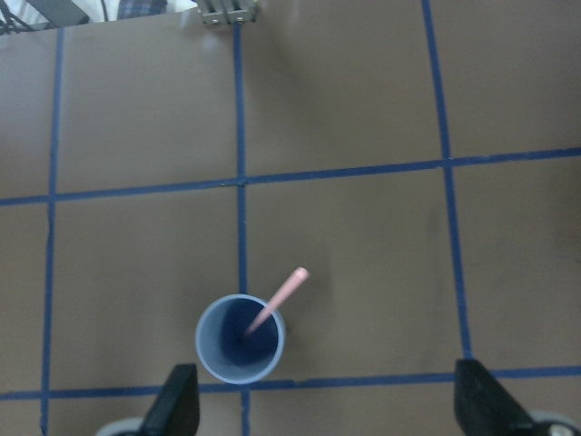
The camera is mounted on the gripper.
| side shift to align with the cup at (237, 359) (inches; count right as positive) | -2.8 |
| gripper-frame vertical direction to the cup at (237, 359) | down |
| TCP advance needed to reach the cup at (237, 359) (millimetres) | 282 |
